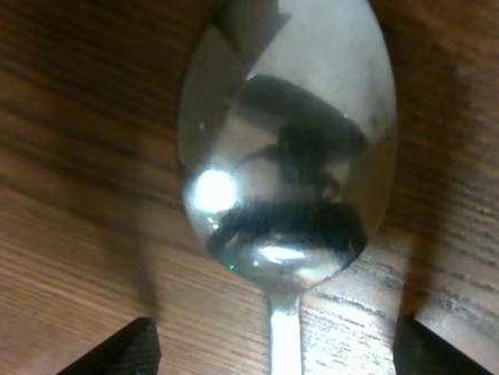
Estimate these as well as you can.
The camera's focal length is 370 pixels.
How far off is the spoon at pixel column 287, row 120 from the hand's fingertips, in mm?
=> The spoon at pixel column 287, row 120 is 56 mm away.
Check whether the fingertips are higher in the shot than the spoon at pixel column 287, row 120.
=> No.
